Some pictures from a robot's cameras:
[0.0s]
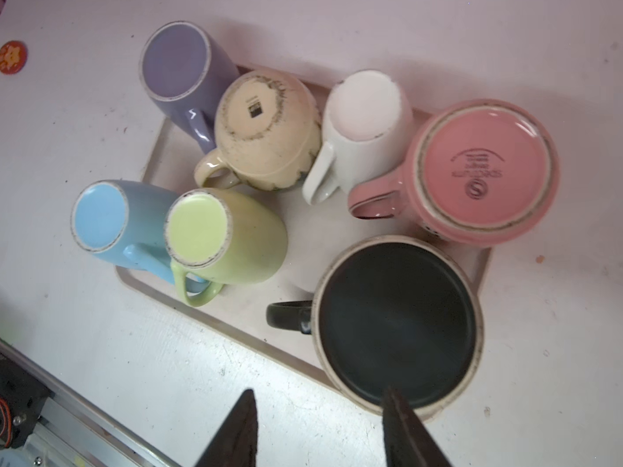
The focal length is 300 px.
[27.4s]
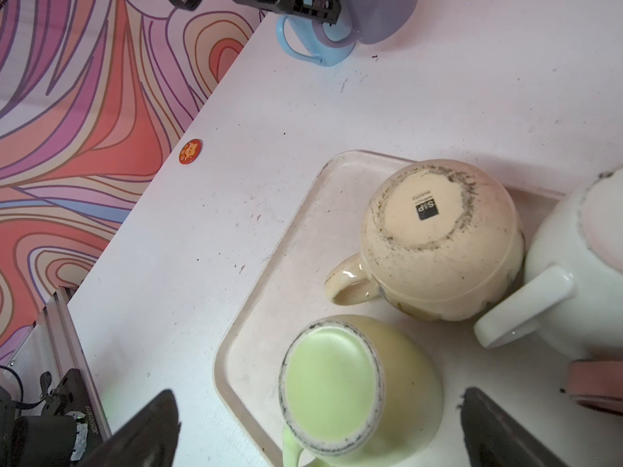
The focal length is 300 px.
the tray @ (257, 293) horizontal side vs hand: Left.
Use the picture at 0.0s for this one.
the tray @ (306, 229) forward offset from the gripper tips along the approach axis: 0.221 meters.
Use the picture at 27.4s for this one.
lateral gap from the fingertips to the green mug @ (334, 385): 0.011 meters to the right.
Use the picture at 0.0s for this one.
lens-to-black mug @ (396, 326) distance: 0.179 meters.
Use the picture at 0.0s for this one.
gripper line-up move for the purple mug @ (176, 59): 0.122 meters to the left; 0.101 meters up.
